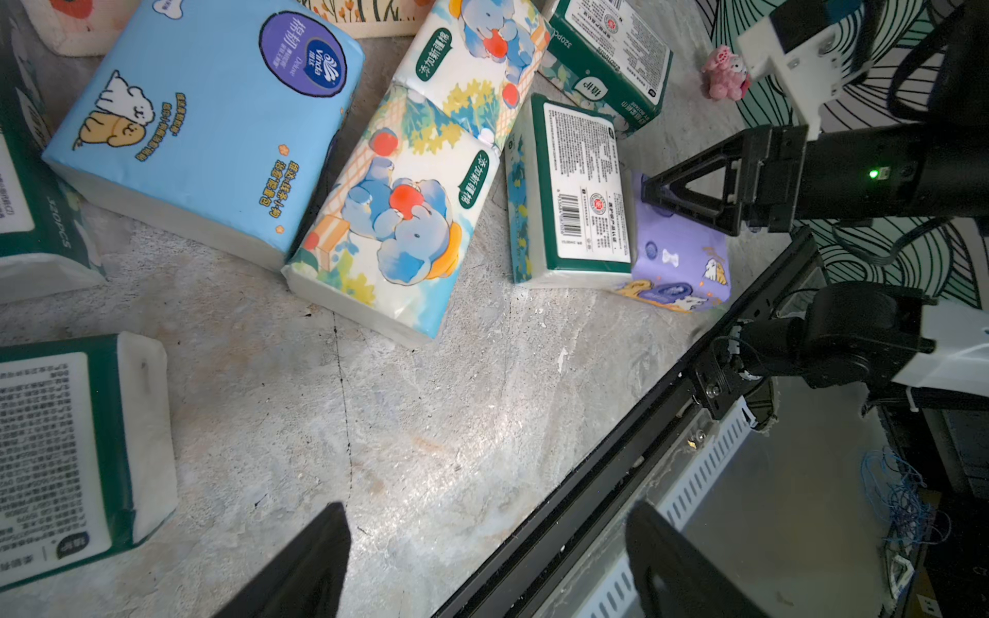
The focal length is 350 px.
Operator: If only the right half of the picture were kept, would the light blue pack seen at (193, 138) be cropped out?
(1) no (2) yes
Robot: 2
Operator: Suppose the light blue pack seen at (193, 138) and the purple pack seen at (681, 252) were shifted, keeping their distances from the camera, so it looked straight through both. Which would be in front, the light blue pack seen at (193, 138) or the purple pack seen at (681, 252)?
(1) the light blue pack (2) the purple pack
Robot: 1
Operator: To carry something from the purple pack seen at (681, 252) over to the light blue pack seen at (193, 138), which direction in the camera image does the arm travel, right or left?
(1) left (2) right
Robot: 1
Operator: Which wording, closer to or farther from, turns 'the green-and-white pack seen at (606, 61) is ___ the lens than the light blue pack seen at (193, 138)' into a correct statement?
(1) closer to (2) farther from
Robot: 2
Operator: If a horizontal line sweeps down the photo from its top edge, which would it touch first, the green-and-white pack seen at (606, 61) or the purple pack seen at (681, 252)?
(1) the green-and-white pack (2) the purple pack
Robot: 1
